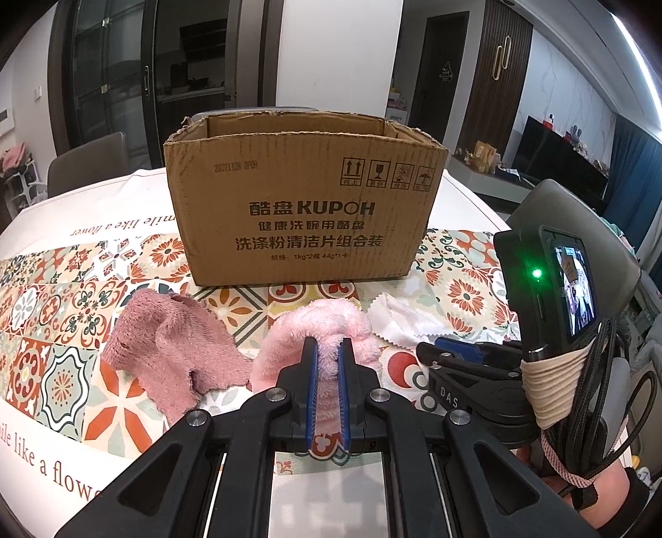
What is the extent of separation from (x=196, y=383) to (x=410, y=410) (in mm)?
168

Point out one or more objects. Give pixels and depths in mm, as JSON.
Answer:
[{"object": "fluffy light pink cloth", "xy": [326, 326], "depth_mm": 120}, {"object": "open cardboard box", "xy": [305, 200], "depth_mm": 201}, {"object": "dusty pink towel", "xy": [170, 343], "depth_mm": 170}]

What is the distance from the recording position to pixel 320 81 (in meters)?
1.075

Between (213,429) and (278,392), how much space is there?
0.025 meters

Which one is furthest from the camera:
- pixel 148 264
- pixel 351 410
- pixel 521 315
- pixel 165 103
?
pixel 165 103

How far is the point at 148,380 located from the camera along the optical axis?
0.526 feet

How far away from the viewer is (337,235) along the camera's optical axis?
230mm

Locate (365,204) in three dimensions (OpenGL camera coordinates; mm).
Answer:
(29, 54, -212)

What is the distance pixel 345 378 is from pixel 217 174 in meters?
0.165

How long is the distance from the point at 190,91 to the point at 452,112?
3.212 m

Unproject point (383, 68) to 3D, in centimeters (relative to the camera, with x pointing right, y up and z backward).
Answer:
(28.0, 106.4, -105.2)

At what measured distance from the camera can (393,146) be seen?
7.08 inches

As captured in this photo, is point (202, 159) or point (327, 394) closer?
point (327, 394)

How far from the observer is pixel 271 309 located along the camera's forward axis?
0.796 feet

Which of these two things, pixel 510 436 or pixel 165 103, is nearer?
pixel 510 436

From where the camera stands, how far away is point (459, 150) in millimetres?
2160

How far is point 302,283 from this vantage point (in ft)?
0.889

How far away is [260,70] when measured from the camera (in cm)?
101.4
